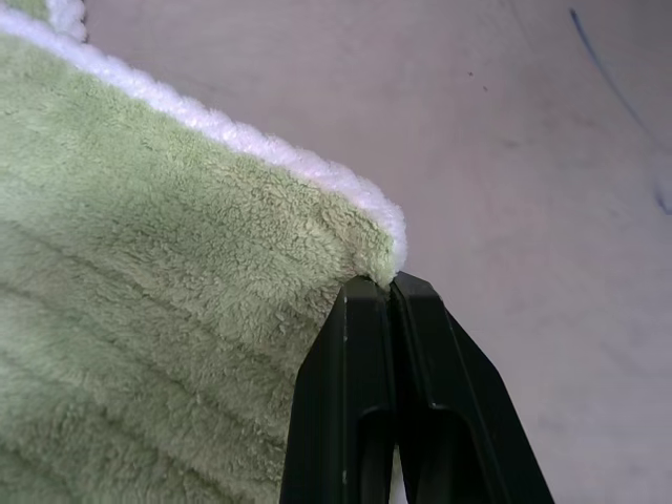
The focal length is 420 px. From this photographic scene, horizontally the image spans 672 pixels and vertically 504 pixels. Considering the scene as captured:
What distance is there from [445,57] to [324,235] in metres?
0.104

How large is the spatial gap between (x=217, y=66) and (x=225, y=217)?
6.1 cm

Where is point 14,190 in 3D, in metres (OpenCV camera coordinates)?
(-0.082, -0.016, 0.104)

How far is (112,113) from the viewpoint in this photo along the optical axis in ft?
0.373

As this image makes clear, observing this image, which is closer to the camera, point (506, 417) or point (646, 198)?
point (506, 417)

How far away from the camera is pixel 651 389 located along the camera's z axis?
0.403 feet

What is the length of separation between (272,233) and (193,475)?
0.177 feet

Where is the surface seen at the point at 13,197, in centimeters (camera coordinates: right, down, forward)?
(-8.2, -1.4, 10.4)

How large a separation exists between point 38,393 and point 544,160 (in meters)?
0.165

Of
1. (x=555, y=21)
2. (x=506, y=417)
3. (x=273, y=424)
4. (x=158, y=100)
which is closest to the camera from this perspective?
(x=506, y=417)

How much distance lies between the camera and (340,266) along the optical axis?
101 millimetres

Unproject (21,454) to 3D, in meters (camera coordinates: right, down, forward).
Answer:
(-0.063, 0.040, 0.081)

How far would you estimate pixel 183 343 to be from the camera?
0.296 ft

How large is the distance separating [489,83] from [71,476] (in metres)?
0.175

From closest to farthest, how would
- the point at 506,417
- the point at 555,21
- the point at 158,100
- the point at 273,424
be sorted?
1. the point at 506,417
2. the point at 273,424
3. the point at 158,100
4. the point at 555,21

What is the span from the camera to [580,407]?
0.394 ft

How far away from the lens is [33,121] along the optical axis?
11.1cm

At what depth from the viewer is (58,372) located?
0.287ft

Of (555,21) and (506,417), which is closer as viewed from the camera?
(506,417)

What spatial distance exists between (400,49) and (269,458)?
5.82 inches

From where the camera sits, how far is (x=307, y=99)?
0.134 meters

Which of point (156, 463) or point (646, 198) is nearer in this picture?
point (156, 463)

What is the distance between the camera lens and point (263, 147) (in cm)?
11.8
